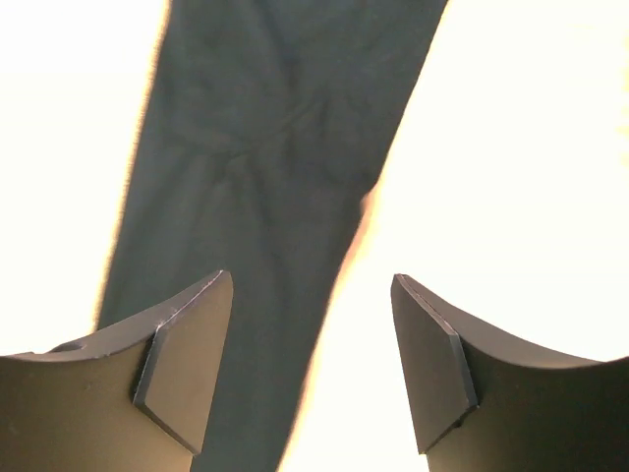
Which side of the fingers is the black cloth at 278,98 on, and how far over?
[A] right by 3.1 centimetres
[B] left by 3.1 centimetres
B
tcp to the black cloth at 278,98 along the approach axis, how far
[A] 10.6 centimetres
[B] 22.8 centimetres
B
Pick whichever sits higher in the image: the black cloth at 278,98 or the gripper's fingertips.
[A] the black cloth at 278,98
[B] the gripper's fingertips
A
